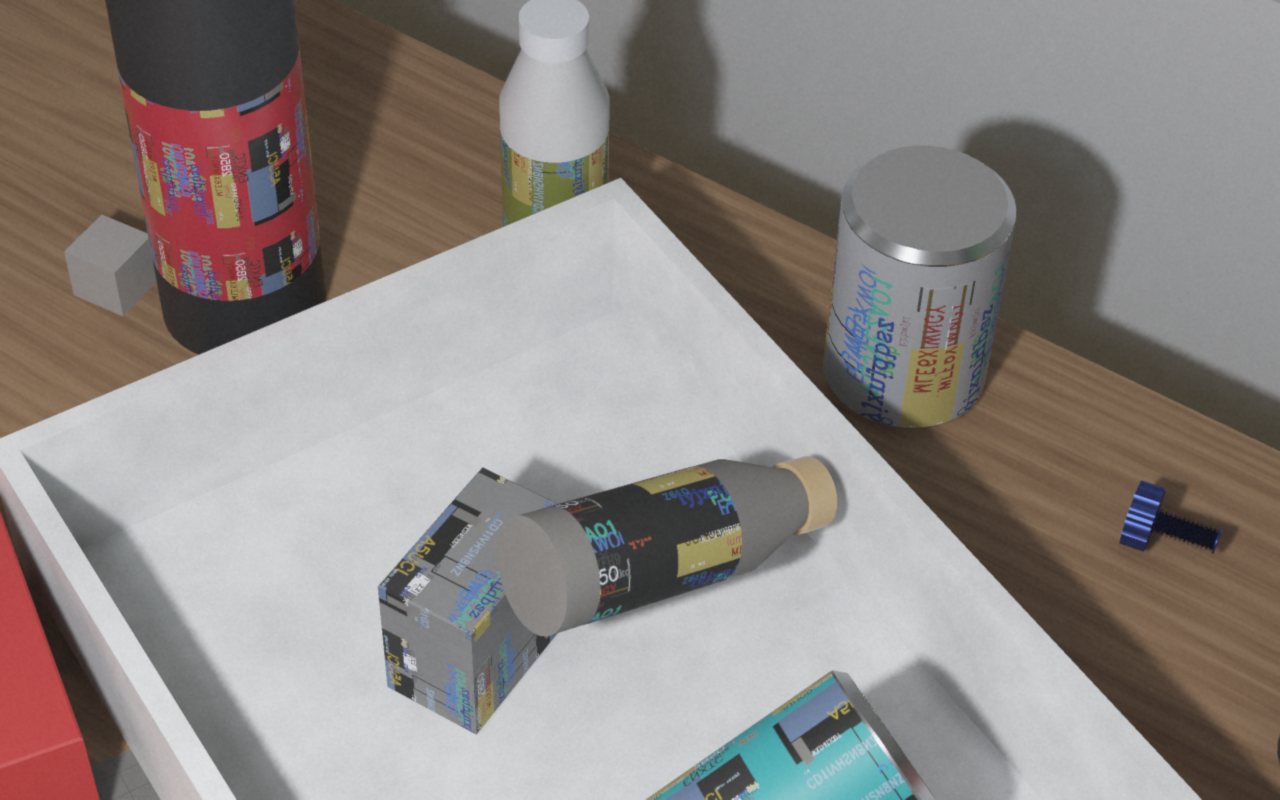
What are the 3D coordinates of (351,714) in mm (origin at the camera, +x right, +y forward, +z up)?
(-115, 947, -126)

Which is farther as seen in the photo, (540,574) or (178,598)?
(178,598)

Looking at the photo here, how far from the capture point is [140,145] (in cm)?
100.1

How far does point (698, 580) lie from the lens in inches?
35.87

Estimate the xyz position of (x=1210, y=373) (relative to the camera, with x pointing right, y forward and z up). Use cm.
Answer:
(30.0, 124.4, 1.4)

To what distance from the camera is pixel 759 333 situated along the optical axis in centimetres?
99.4

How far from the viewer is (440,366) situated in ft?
3.467

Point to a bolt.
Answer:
(1156, 520)

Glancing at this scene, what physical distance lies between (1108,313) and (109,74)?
0.537 metres

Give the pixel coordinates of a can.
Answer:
(917,285)

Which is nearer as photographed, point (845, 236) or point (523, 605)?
point (523, 605)

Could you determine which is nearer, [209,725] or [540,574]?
[540,574]

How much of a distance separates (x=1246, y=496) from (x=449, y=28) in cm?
61.3

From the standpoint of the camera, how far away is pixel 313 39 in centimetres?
123.6

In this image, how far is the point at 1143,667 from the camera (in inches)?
38.40

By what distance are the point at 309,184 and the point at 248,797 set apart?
0.278 m

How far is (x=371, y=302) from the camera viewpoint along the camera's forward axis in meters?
1.003

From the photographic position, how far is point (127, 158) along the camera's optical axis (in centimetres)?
117.1

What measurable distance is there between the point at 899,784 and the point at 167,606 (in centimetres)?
33.2
